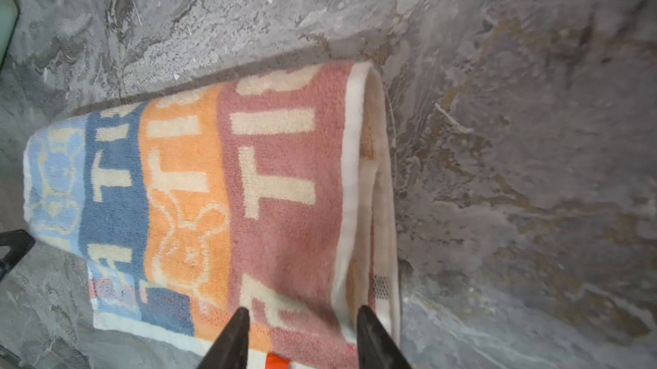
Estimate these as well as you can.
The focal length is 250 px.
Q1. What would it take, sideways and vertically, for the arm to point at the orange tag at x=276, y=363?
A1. left by 1.3 centimeters, then down by 5.7 centimeters

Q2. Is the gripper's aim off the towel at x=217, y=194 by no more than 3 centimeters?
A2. nope

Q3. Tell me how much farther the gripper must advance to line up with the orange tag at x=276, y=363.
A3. about 1.6 centimeters

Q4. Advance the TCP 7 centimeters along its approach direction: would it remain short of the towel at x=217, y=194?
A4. nope

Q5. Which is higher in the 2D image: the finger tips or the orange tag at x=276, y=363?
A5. the finger tips

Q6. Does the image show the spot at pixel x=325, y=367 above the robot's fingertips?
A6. nope

